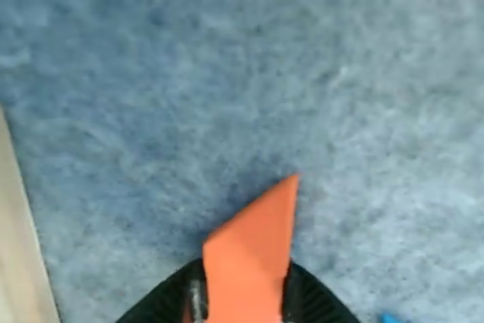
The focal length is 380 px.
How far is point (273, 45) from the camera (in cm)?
9.3
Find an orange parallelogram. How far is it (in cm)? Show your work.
Location: (258, 229)
Edges: (203, 262), (288, 272)
Span in pixels = √((288 − 203)² + (272 − 262)²) = 86 px
Real span ≈ 2.5 cm
Distance from the camera = focal length × real span ÷ span in pixels = 380 × 2.5 ÷ 86 = 11.0 cm
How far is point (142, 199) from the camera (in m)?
0.112
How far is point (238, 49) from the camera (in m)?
0.093
